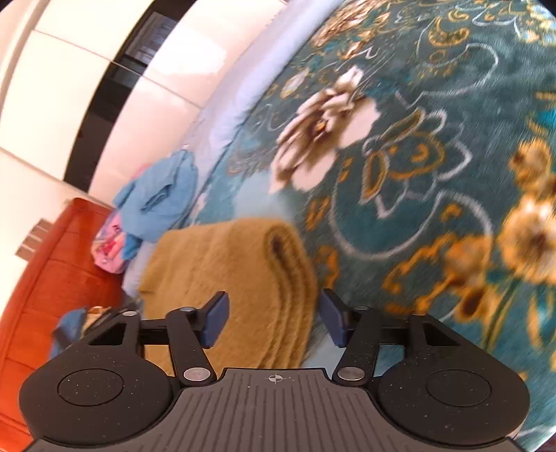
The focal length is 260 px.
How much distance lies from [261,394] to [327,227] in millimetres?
140

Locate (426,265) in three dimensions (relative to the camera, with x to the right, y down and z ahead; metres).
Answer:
(0.072, 0.013, 0.110)

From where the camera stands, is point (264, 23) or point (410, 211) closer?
point (410, 211)

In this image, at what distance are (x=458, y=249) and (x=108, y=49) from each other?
2157 millimetres

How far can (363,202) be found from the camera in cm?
15.9

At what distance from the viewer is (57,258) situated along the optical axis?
41.86 inches

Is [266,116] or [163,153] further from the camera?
[163,153]

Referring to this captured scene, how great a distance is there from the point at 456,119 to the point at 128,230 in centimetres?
71.6

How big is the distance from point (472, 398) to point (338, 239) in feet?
0.44

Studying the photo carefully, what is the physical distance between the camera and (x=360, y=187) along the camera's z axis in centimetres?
16.6

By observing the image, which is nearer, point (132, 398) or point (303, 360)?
point (132, 398)

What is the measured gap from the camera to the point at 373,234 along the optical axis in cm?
14.4

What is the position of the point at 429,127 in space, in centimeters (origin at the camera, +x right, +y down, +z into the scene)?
(9.6, -7.0, 13.1)

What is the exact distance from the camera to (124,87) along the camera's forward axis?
55.07 inches

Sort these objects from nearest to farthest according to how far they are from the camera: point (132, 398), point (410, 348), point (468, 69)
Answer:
point (132, 398)
point (410, 348)
point (468, 69)

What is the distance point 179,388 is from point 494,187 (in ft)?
0.48

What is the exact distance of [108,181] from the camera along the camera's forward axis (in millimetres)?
1761

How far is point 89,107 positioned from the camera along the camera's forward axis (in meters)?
1.38

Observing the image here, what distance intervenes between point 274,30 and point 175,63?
1332mm

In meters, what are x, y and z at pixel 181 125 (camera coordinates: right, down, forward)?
(-0.694, -0.836, 1.699)

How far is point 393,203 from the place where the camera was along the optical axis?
13.9 cm

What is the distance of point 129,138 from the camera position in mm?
1630

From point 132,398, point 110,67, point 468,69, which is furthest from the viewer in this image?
point 110,67
